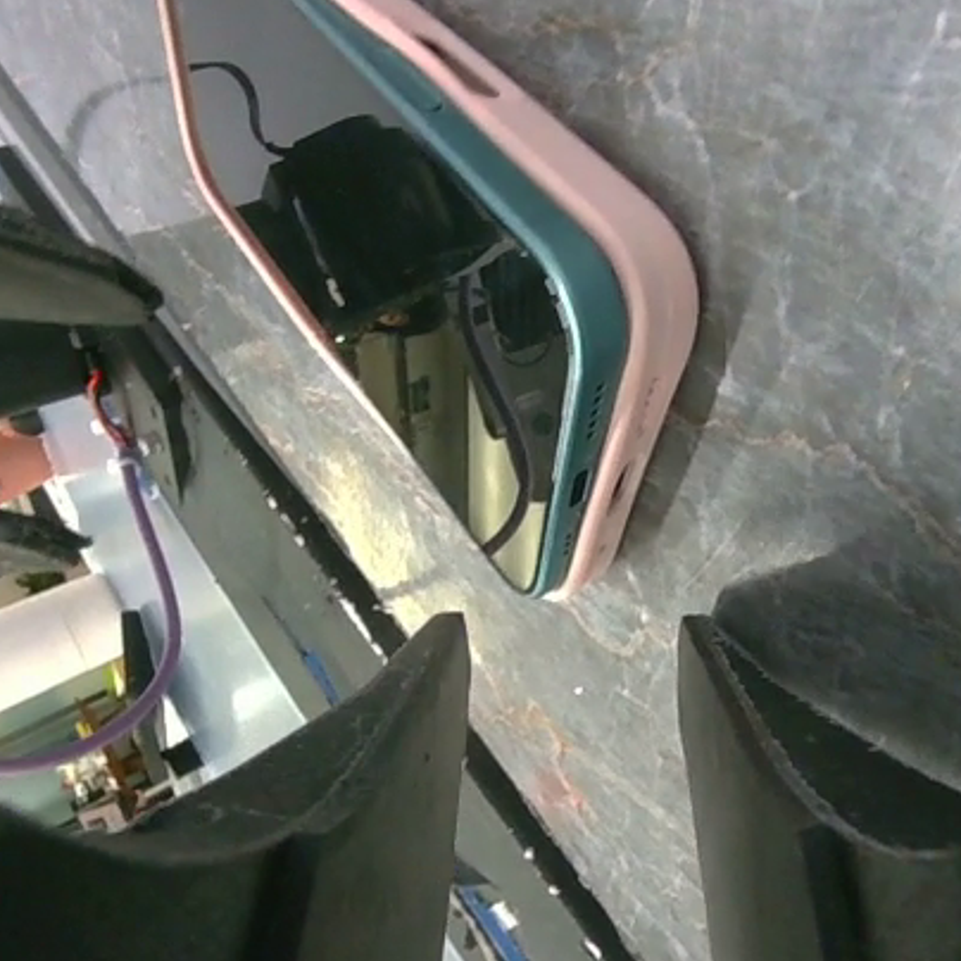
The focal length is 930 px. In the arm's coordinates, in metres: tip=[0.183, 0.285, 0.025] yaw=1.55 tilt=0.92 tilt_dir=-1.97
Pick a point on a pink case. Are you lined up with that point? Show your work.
Pink case: pixel (652, 291)
Going straight down, the gripper lands at: (653, 594)
Error right in the image ≈ 0.009 m
Error up in the image ≈ 0.057 m
Image right, in the arm's axes = (cos(yaw), sin(yaw)) = (cos(1.55), sin(1.55)) = (0.021, 1.000)
Image up, in the arm's axes = (-sin(yaw), cos(yaw)) = (-1.000, 0.021)
Move = error right × image right + error up × image up = 0.009 × (0.021, 1.000) + 0.057 × (-1.000, 0.021) = (-0.057, 0.010) m
New position = tip + move = (0.183, 0.285) + (-0.057, 0.010) = (0.126, 0.295) m
Length of the move = √((-0.057)² + 0.010²) = 0.058 m
Lined up (within 0.02 m)? 0.058 ≥ 0.02, so no
